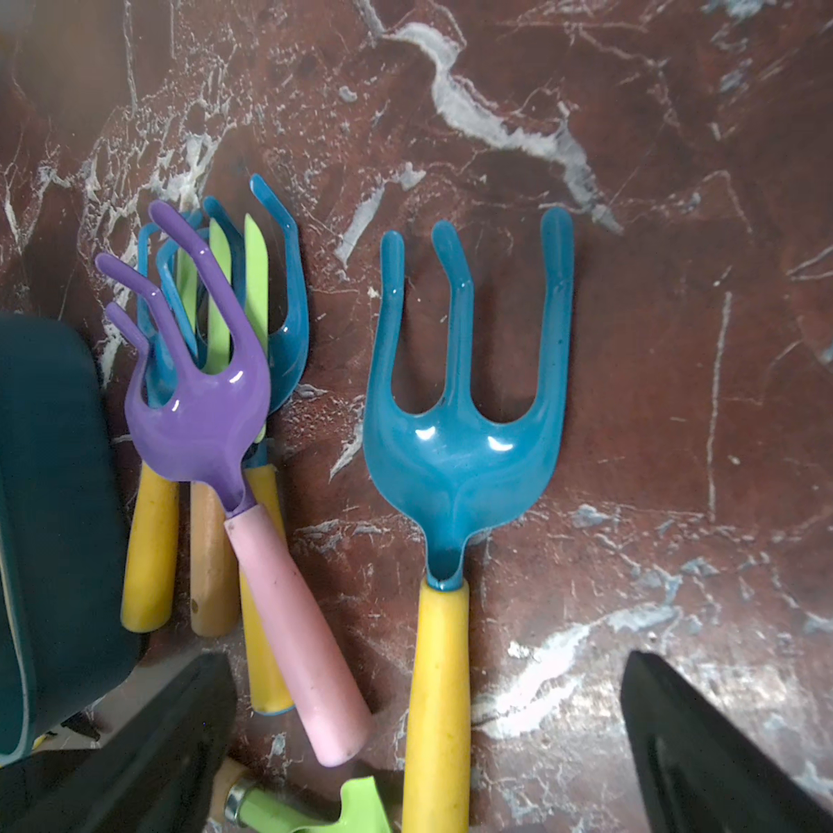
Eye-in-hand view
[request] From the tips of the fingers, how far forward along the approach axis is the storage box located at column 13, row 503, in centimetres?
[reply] 13.1
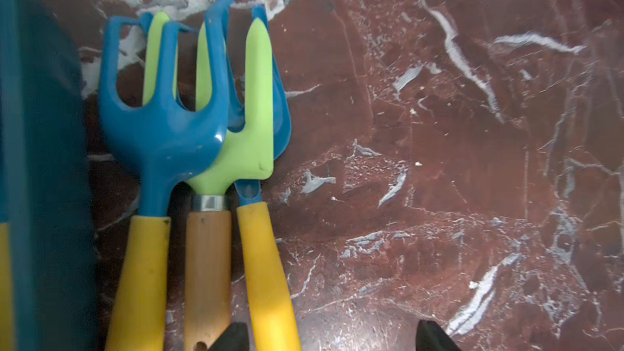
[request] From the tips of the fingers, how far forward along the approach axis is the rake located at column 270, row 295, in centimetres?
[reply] 4.0
